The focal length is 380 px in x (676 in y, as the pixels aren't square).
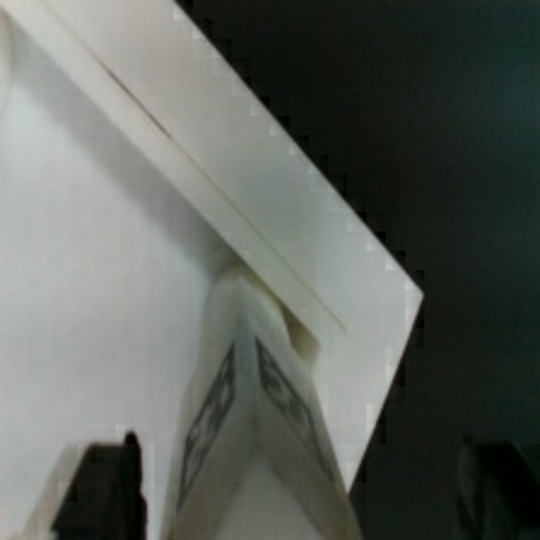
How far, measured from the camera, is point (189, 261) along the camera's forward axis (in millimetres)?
147

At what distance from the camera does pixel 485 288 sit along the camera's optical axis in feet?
0.539

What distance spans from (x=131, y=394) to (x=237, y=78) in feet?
0.273

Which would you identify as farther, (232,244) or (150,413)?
(150,413)

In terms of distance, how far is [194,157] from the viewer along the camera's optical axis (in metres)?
0.116

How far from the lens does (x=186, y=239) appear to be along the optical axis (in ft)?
0.478

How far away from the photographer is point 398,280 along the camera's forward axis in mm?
130

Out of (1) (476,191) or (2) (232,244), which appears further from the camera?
(1) (476,191)

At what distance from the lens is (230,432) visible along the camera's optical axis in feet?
0.241

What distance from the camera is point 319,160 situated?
15.0 centimetres

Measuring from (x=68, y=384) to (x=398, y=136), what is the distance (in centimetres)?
14.0

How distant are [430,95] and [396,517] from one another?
0.343 ft

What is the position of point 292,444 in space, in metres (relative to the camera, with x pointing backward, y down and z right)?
(-0.076, 0.020, 0.004)

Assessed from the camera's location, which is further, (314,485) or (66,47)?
(66,47)

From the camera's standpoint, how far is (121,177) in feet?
0.461

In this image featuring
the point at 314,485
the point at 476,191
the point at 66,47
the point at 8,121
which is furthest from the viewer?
the point at 476,191

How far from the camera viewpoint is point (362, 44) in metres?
0.147

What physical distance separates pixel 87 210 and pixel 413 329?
0.435 feet

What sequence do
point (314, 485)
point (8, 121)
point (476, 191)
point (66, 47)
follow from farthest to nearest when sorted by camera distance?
point (476, 191) > point (8, 121) > point (66, 47) > point (314, 485)

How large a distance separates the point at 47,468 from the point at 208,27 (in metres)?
0.115

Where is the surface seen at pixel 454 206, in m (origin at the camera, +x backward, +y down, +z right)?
(-0.158, -0.014, 0.075)

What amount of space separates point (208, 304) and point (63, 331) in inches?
2.17

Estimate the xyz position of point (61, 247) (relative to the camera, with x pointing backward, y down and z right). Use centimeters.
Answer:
(-14.1, -0.4, -7.8)
